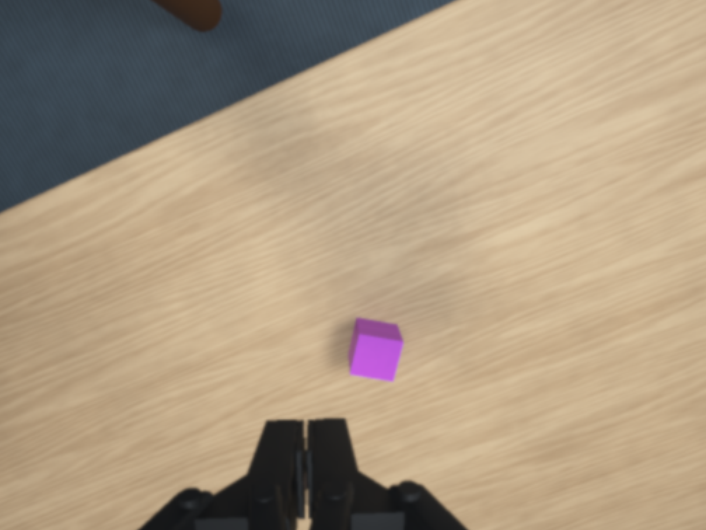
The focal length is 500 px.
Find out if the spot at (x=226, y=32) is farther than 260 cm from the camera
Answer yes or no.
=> No
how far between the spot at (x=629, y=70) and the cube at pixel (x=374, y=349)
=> 28.8 cm
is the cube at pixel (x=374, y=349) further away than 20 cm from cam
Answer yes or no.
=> Yes
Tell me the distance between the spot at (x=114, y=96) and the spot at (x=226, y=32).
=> 29.7 cm
